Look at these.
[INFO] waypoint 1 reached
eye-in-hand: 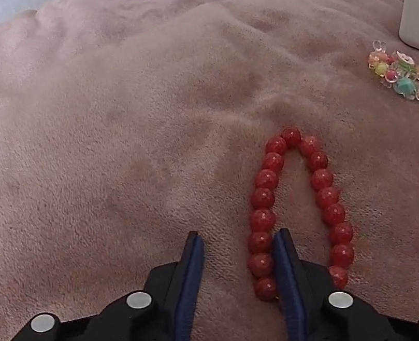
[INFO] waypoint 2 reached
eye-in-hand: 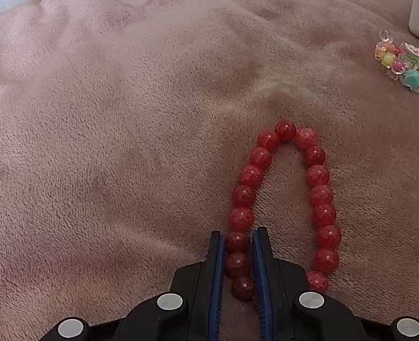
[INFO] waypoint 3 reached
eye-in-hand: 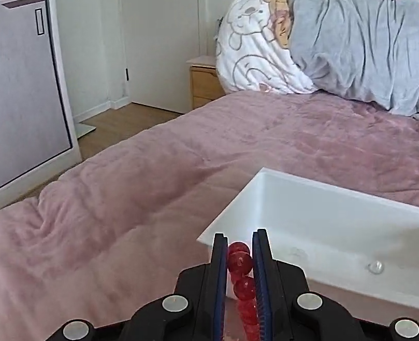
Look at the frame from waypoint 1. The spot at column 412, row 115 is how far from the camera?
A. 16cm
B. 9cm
A
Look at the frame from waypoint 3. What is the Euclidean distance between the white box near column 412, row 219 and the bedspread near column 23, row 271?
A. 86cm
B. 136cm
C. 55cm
C
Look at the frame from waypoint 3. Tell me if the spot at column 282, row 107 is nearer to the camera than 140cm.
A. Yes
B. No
A
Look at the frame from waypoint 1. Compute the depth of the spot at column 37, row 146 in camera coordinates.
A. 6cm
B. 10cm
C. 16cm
C
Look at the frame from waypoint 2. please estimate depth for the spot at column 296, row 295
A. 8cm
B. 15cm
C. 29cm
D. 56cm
A
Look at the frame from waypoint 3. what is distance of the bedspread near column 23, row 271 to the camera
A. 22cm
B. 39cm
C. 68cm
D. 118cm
B
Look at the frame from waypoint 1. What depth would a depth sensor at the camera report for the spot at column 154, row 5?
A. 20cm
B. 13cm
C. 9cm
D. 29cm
D
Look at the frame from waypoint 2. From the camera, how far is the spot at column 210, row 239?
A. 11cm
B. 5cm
A
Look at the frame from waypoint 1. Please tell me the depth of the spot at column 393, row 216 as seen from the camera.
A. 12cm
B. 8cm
A
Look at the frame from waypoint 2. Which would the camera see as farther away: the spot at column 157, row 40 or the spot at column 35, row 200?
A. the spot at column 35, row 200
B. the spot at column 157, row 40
B
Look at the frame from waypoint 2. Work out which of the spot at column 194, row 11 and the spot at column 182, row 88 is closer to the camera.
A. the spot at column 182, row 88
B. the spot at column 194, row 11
A
